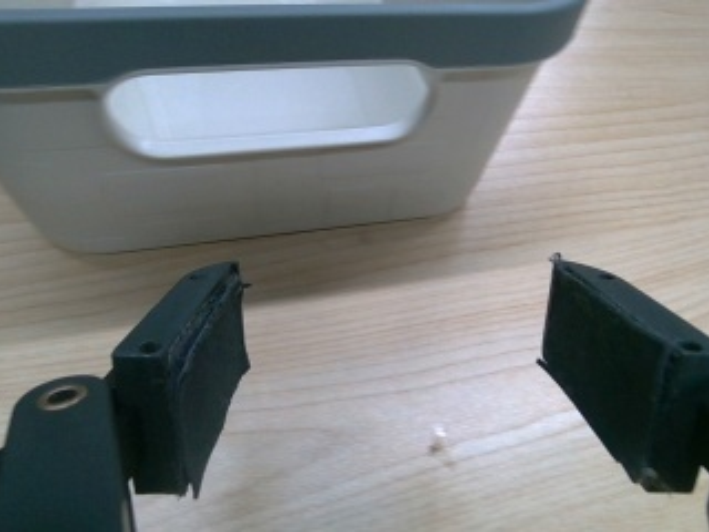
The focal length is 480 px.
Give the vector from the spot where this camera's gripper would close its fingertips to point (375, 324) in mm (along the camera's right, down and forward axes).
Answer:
(0, 13, 55)

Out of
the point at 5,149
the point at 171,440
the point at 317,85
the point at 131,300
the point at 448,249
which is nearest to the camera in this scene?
the point at 171,440

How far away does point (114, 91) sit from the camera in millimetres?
115

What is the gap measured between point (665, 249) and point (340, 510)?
0.561ft

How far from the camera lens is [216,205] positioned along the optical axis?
159 mm

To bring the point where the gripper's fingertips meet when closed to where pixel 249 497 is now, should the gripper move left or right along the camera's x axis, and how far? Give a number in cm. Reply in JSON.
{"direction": "left", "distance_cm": 3.7}

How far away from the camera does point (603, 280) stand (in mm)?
91

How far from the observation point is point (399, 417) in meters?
0.150

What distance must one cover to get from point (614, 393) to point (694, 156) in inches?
8.71

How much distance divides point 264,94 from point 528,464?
0.198 metres

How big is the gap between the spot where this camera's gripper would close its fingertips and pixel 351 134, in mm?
59

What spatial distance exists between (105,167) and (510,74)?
0.119 metres

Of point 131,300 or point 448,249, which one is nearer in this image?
point 131,300

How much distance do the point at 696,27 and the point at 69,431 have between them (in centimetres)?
42.4

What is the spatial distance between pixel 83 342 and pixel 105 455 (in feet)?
0.382

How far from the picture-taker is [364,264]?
183 millimetres

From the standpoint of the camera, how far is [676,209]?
22.0 cm

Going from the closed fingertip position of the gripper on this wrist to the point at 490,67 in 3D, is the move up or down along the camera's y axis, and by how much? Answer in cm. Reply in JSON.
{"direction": "up", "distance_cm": 6.1}

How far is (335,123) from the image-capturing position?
0.231 metres

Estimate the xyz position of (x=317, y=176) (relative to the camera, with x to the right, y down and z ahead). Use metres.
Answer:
(-0.012, -0.029, 0.157)

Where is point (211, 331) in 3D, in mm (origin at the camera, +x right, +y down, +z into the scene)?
(-25, 11, 82)

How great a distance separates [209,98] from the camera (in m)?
0.231

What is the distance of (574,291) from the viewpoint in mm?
92

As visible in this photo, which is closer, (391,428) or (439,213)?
(391,428)

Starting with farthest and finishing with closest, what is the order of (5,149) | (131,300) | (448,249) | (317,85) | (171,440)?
(317,85) → (448,249) → (131,300) → (5,149) → (171,440)

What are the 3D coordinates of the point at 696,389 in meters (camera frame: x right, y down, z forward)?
(0.049, 0.018, 0.069)

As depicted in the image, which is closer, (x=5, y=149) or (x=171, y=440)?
(x=171, y=440)
